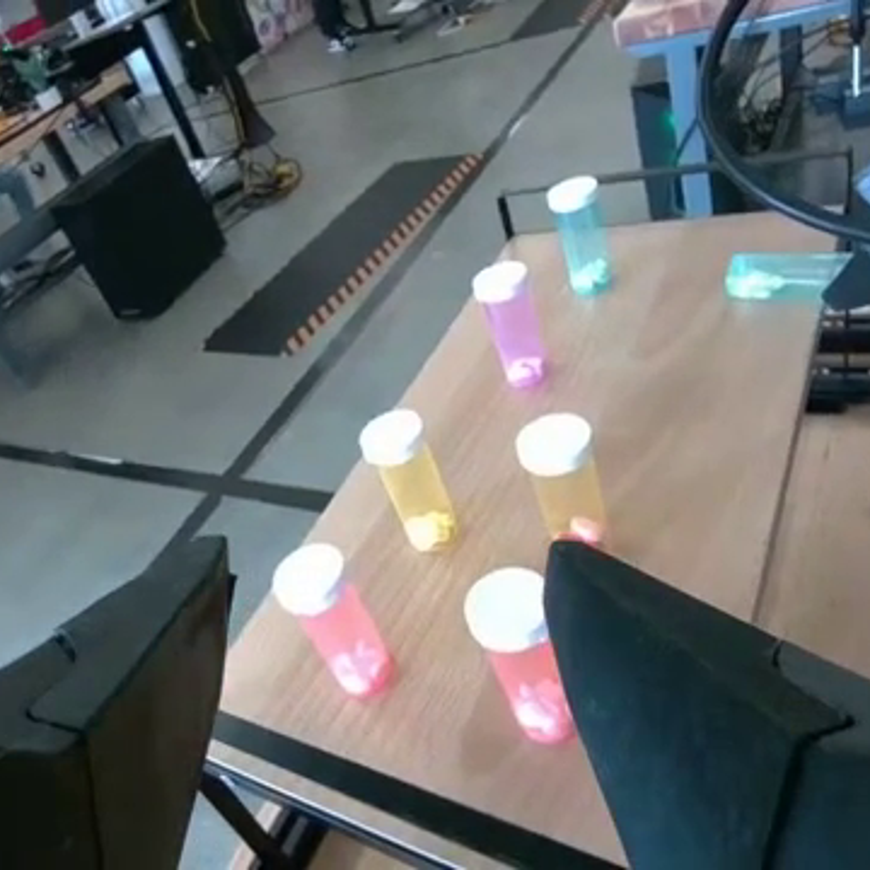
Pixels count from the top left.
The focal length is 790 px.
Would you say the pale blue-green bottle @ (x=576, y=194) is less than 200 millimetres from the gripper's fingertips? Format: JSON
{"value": false}

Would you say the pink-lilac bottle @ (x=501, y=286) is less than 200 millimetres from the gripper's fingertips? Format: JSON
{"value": false}

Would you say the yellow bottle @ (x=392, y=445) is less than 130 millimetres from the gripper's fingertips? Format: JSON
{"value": false}

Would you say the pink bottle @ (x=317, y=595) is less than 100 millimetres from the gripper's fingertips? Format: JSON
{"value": false}

